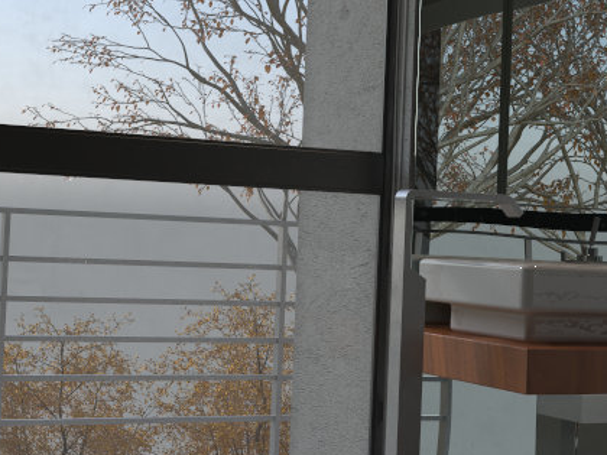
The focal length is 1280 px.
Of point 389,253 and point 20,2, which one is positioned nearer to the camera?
point 389,253

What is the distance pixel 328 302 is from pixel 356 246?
330mm

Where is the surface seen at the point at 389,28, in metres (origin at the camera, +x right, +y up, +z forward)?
(0.19, 0.44, 2.85)

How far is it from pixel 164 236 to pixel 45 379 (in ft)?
12.0

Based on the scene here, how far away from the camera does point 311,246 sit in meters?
7.14

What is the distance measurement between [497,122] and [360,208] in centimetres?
413

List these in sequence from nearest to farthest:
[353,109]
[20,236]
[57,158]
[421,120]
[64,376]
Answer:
[57,158] → [421,120] → [20,236] → [353,109] → [64,376]

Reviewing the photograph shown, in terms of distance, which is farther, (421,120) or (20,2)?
(20,2)

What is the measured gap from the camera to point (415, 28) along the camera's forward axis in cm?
280

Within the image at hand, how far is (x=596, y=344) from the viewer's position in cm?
254

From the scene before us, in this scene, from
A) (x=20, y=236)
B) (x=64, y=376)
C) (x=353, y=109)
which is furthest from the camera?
(x=64, y=376)

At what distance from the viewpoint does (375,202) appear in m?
6.75

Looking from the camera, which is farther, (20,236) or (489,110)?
(20,236)

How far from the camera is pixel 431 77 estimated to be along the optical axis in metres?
2.81

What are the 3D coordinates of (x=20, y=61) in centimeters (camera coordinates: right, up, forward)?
(-107, 63, 477)

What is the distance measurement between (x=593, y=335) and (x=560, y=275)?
0.18m

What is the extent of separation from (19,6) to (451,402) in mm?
2749

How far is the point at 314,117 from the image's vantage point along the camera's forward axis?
735 centimetres

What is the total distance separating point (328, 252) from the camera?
7014mm

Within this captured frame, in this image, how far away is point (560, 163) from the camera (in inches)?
116

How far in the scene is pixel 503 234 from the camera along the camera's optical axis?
2901 mm

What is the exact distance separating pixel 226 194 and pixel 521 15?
208 cm

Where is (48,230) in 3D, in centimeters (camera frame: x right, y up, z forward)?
(-94, -1, 468)
